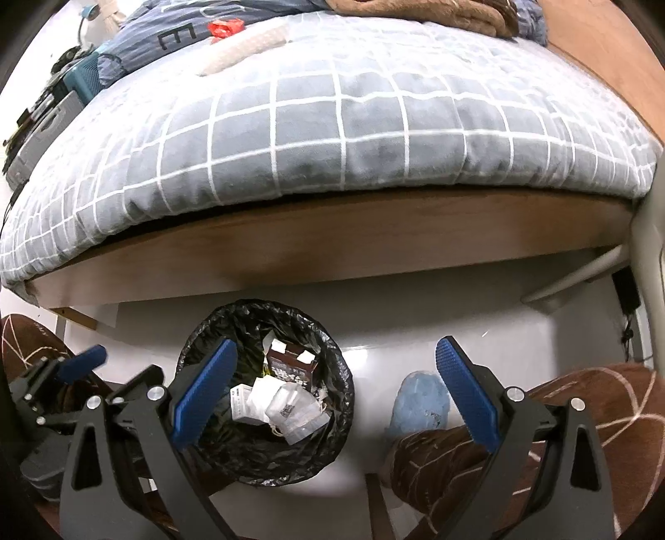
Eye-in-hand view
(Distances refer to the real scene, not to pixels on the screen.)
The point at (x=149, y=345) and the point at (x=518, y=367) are 1.056 m apart.
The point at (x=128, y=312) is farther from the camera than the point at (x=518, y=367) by 0.134 m.
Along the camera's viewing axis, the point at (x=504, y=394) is 0.064 m out.
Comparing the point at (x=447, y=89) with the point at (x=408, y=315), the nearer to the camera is the point at (x=447, y=89).
